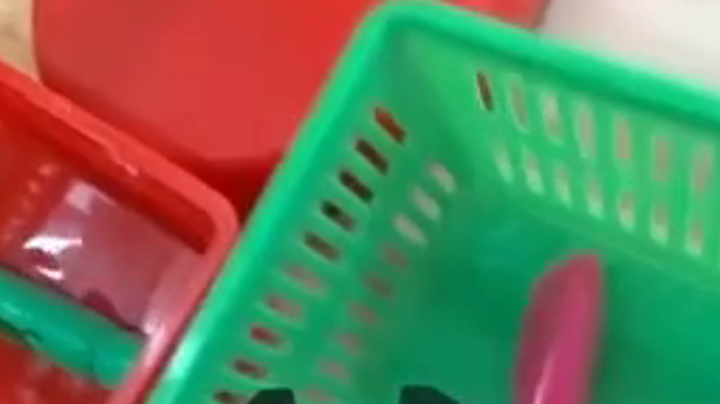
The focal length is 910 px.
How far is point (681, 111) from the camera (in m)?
0.143
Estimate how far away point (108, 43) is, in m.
0.244
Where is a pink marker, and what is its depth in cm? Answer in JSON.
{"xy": [557, 394], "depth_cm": 18.4}
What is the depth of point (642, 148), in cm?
15.9
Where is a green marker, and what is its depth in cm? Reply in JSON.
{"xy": [4, 300], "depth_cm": 24.4}
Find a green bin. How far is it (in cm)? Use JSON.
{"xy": [676, 266], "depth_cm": 18.5}
